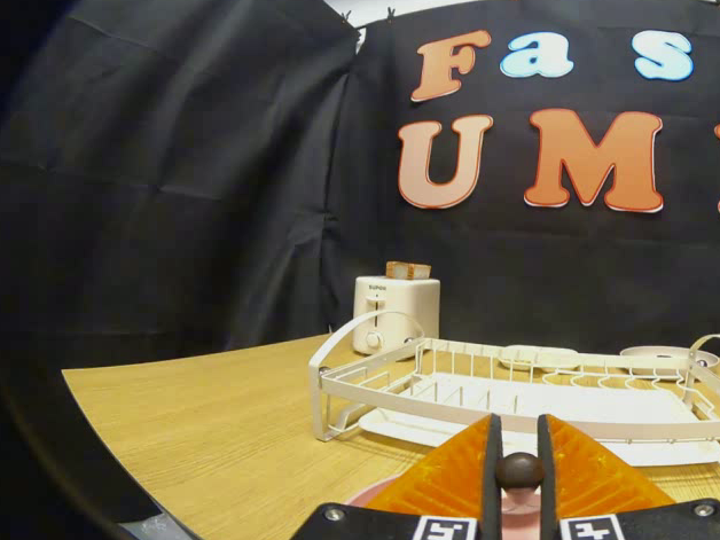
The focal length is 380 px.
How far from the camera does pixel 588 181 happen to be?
0.763 metres

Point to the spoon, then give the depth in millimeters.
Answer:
(519, 470), 91 millimeters

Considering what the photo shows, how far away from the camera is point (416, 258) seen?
1.018 m

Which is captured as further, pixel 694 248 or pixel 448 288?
pixel 448 288

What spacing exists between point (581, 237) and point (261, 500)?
2.832 feet

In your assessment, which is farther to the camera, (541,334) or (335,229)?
(335,229)

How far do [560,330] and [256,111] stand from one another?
108.9 cm

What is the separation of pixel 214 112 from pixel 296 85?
12.99 inches

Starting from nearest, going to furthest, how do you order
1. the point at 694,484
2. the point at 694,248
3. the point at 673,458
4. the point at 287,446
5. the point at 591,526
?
1. the point at 591,526
2. the point at 694,484
3. the point at 673,458
4. the point at 287,446
5. the point at 694,248

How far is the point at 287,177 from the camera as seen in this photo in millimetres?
1116

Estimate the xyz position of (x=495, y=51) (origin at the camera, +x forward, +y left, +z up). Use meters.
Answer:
(0.944, -0.351, 0.799)

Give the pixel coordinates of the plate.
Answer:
[362, 493]

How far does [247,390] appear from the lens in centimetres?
49.8

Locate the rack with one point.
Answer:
[368,386]

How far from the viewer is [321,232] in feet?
3.940

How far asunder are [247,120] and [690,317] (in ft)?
4.320

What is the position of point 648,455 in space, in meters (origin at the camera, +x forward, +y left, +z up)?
(0.216, -0.227, -0.196)

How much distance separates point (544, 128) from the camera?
0.837 m

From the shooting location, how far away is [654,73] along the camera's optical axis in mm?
659

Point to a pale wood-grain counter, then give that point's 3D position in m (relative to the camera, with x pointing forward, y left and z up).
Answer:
(231, 432), at (0.364, 0.163, -0.196)

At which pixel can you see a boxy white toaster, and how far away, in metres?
(397, 298), 0.657 metres

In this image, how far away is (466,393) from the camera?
43.9 centimetres
